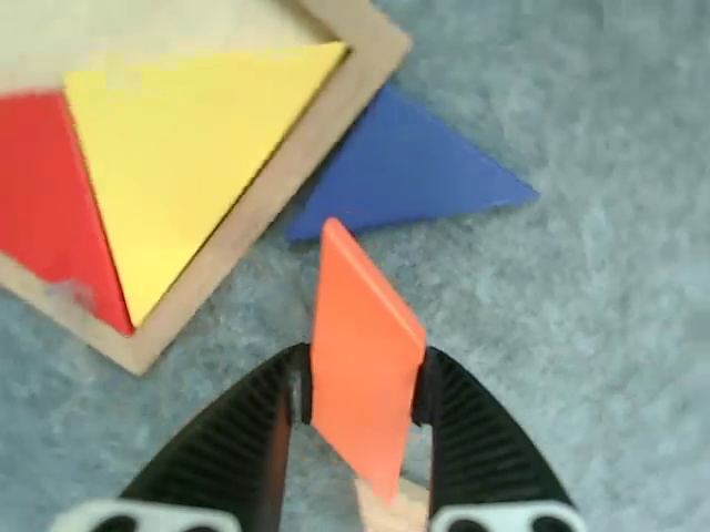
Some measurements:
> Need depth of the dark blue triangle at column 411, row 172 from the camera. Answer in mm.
Depth: 134 millimetres.
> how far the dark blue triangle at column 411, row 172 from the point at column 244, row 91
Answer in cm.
Around 4.7 centimetres.
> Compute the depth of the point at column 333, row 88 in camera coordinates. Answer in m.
Approximately 0.127 metres.
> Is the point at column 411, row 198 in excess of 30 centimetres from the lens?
No
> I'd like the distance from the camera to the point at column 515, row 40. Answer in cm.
13.1 centimetres from the camera.
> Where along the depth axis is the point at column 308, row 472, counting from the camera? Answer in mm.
It's 175 millimetres away.
